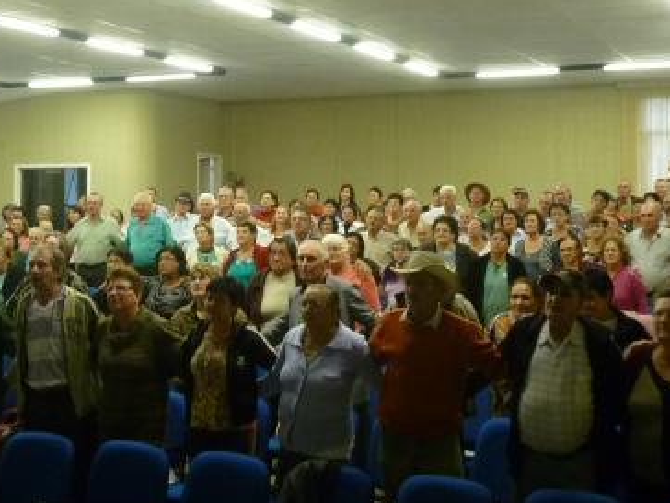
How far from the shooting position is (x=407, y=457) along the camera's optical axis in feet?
14.6

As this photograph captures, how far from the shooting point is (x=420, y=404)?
172 inches

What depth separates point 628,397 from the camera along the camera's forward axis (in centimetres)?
406

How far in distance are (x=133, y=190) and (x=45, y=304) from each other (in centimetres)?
1081

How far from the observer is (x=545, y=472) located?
4186 mm

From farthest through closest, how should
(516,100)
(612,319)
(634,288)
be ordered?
(516,100), (634,288), (612,319)

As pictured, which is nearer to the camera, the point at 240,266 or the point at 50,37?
the point at 240,266

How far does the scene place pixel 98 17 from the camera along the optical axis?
10.00 m

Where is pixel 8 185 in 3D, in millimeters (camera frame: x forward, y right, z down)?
(16796, -5157, -1037)

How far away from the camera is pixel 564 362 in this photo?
13.6ft

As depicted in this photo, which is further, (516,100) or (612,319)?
(516,100)

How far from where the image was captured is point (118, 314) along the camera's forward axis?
16.3 feet

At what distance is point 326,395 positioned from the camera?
441cm

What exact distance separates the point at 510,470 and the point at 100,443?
1915mm

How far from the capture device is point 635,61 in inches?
528

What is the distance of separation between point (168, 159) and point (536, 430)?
503 inches

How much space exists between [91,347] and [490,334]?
2163mm

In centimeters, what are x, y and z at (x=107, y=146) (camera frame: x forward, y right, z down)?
(1585, -336, -155)

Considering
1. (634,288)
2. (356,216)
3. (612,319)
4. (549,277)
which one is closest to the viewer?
(549,277)

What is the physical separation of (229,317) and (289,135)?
13.1 m

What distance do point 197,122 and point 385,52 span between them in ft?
17.6

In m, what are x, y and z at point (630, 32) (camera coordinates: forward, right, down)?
(11.21, 2.97, -2.22)

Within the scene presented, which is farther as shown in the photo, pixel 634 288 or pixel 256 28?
pixel 256 28
